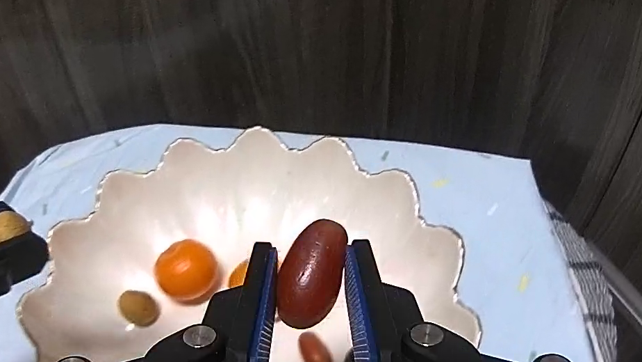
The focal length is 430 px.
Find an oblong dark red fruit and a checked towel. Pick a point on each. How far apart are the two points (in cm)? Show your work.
Oblong dark red fruit: at (312, 282), depth ≈ 11.3 cm
Checked towel: at (590, 288), depth ≈ 27.3 cm
Gap across the image ≈ 23.7 cm
Depth gap = 27.3 - 11.3 = 16.0 cm
Straight-line distance = sqrt(gap across the image^2 + depth gap^2) = sqrt(23.7^2 + 16.0^2) = 28.6 cm
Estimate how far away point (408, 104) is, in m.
0.632
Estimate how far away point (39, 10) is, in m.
0.393
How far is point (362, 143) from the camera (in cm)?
42.4
